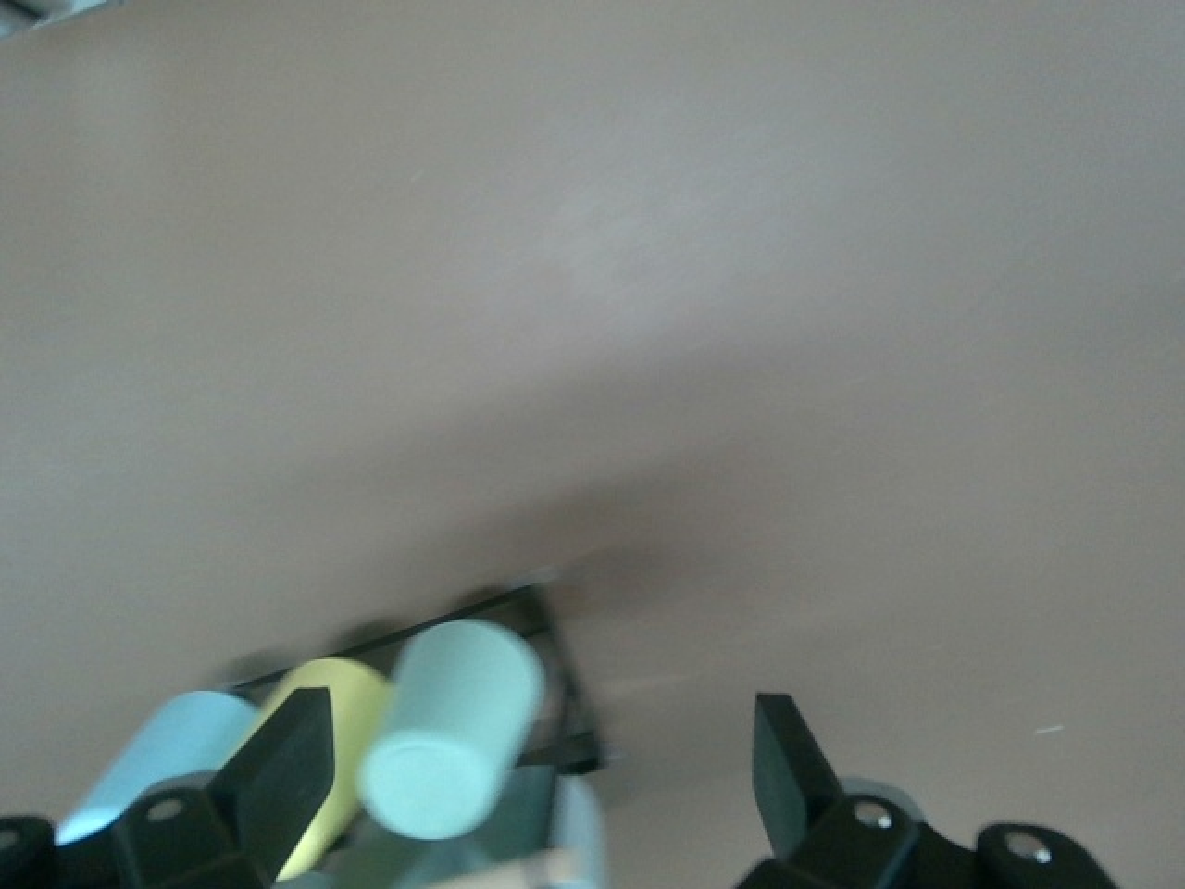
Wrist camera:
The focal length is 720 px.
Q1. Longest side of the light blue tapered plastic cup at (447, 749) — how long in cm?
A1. 10.2 cm.

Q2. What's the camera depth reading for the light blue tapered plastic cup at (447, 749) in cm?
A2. 30.6 cm.

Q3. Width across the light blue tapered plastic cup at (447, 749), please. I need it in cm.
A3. 6.4 cm.

